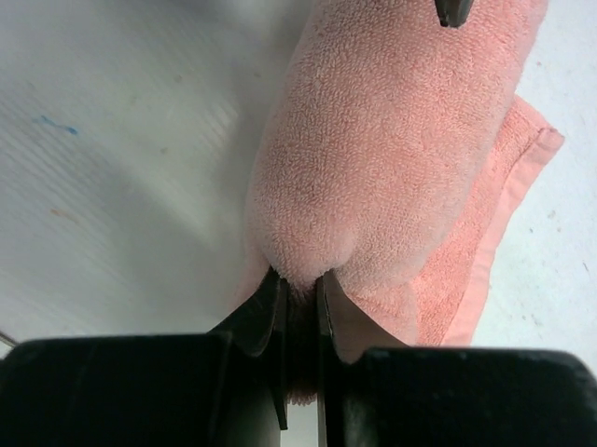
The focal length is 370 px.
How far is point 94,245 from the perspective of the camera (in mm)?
165

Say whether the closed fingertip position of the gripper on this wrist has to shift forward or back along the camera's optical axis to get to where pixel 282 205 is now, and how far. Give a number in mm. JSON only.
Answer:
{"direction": "back", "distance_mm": 33}

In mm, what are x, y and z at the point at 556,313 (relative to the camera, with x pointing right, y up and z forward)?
(192, -65, 278)

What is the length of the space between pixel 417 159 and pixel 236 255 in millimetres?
104

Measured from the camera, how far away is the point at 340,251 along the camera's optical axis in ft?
0.393

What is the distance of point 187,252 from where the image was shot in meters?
0.180

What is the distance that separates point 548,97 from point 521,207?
0.072 meters

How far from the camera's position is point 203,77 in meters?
0.166

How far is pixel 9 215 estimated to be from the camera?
15.2 cm

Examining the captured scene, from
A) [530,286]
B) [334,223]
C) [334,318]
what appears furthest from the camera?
[530,286]

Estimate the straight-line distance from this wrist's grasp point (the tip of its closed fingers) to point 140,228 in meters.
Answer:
0.080

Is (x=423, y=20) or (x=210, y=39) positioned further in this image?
(x=210, y=39)

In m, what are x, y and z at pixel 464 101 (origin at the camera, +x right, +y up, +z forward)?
(0.055, 0.044, 0.126)

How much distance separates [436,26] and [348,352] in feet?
0.360

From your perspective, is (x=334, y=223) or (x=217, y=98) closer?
(x=334, y=223)

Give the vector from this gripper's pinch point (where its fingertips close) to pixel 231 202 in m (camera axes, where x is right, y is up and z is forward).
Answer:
(-0.035, 0.031, 0.032)

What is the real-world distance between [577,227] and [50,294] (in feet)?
1.091

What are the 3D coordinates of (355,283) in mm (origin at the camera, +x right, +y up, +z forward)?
(17, -19, 128)

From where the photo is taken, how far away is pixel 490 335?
0.259 metres

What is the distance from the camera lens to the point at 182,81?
6.44 inches

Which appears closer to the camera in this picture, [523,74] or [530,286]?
[523,74]

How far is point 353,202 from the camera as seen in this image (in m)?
0.119

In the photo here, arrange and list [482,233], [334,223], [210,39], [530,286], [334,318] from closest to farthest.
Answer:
[334,318], [334,223], [210,39], [482,233], [530,286]

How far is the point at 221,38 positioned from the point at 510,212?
0.644 feet

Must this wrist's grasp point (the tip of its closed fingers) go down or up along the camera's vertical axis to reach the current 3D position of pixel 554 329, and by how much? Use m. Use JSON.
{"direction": "down", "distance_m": 0.060}

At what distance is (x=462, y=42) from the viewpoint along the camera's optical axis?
0.396 ft

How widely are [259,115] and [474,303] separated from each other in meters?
0.167
